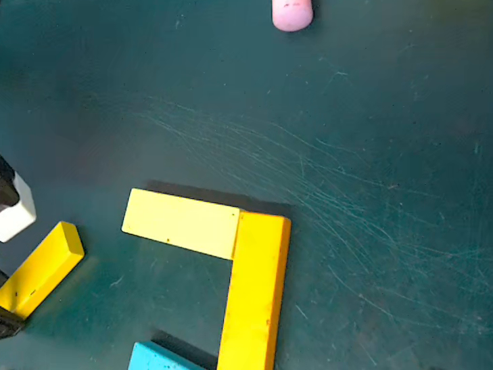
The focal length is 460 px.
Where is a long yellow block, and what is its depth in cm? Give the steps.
Position in the image: (61, 252)
Endpoints: (7, 310), (77, 232)
Apparent span = √((77 − 7)² + (310 − 232)²) = 105 px
Actual span ≈ 8.2 cm
Distance = focal length × actual span ÷ apparent span = 460 × 8.2 ÷ 105 = 35.9 cm
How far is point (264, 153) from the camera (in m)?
0.295
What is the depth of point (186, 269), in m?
0.301
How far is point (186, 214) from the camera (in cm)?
29.9
